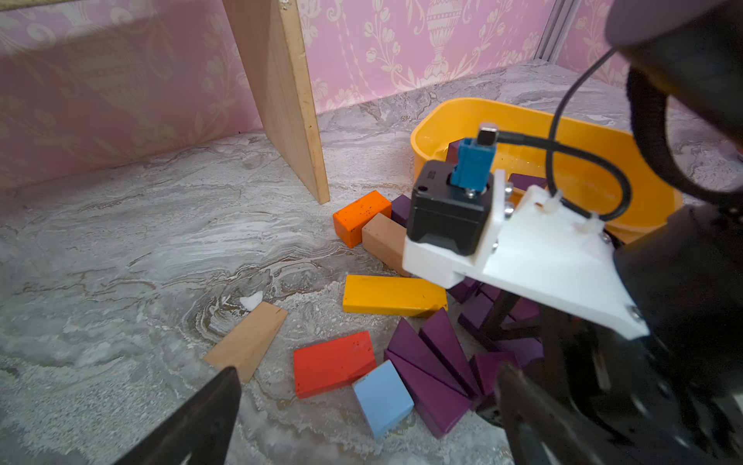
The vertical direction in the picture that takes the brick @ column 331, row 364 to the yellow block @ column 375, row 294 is up.
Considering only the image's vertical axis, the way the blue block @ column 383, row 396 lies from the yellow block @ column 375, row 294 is down.
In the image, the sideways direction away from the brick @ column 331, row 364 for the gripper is right.
